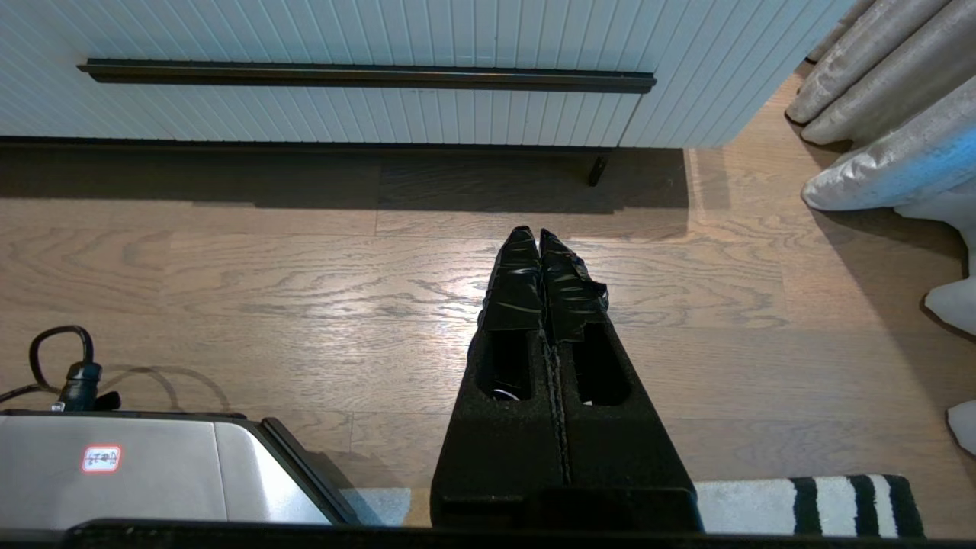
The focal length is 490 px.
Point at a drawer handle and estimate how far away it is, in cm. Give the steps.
Pixel: (366, 74)
Edge pixels: (80, 70), (655, 82)
Span in the image = sqrt((655 - 80)^2 + (82 - 70)^2) = 575 px
True span ≈ 59.7 cm
Depth = focal length * true span / span in the image = 490 * 59.7 / 575 = 50.9 cm
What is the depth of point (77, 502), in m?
0.42
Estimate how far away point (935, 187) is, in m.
0.67
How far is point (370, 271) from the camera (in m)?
0.73
